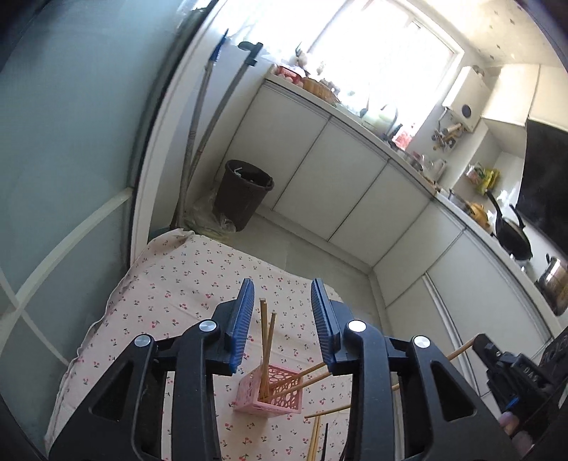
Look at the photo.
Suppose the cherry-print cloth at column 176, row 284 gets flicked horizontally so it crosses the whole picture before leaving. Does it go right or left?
right
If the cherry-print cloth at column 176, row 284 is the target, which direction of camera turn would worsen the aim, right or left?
right
